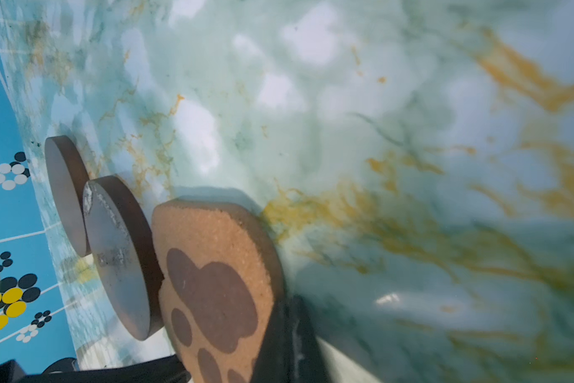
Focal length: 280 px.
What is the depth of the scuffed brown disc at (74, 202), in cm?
23.2
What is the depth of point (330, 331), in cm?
8.9
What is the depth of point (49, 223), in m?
0.437
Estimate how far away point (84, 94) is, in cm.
20.0
